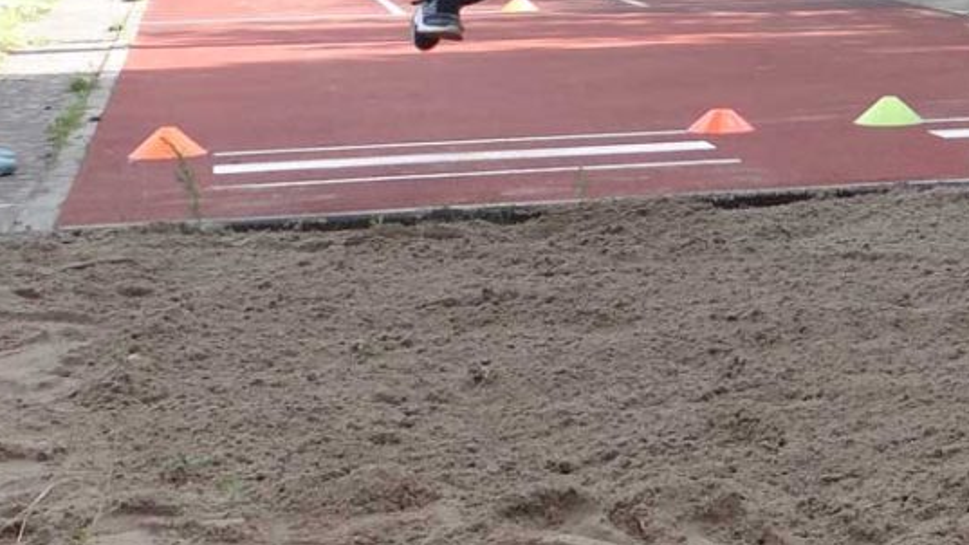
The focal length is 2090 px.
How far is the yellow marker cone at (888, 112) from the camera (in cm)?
901.6
